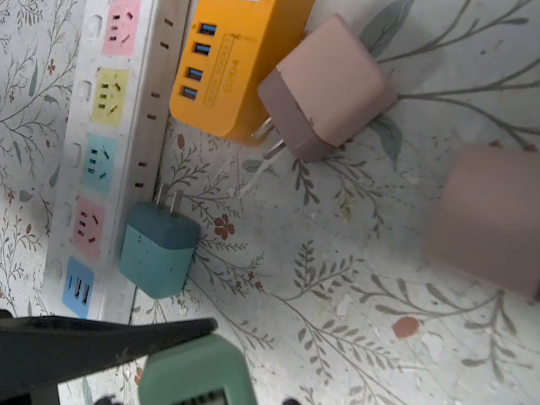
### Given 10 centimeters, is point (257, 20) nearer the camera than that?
No

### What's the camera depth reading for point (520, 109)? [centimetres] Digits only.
16

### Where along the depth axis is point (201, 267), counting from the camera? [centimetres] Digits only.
23

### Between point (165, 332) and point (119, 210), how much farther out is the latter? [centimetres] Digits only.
12

